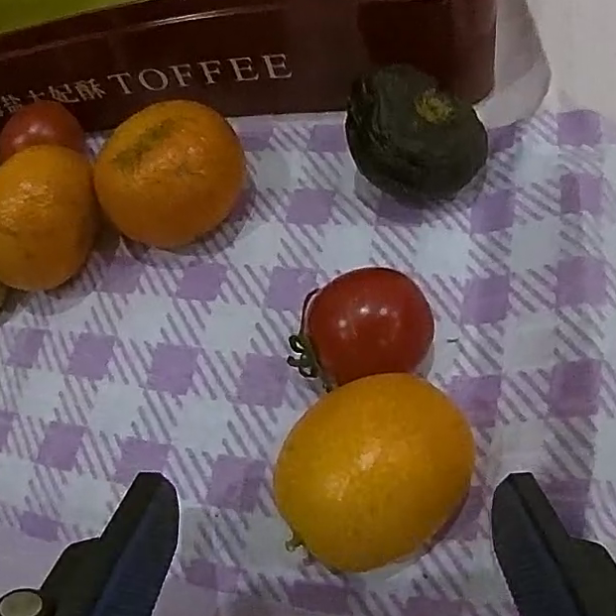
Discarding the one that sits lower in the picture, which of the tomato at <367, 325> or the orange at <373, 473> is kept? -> The tomato
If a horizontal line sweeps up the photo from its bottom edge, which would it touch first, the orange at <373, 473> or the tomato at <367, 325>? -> The orange
